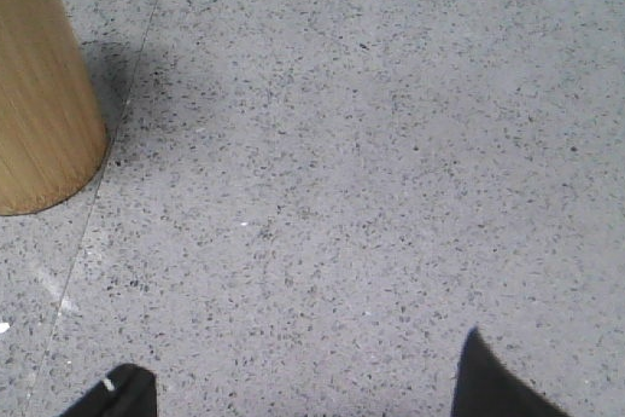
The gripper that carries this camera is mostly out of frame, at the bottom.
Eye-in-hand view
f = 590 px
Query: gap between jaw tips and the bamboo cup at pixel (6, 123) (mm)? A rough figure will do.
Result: 178 mm.
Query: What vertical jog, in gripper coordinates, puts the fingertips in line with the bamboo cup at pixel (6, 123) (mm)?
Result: 32 mm up.
